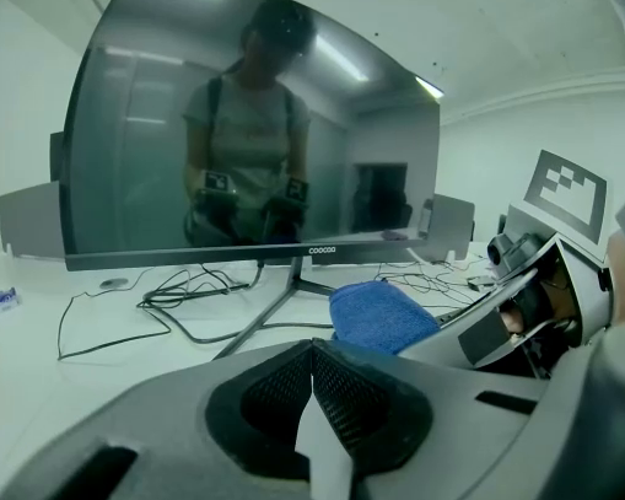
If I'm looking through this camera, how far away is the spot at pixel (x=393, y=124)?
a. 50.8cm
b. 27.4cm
b
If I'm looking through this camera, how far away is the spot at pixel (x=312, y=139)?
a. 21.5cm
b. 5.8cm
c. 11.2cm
a
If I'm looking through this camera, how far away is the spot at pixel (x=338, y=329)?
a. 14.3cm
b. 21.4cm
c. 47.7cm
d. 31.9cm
a
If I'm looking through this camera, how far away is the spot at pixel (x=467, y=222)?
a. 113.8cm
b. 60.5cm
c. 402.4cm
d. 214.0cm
b
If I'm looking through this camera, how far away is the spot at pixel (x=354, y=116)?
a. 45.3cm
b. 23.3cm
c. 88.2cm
b
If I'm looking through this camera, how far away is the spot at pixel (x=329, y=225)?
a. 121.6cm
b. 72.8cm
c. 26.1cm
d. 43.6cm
c
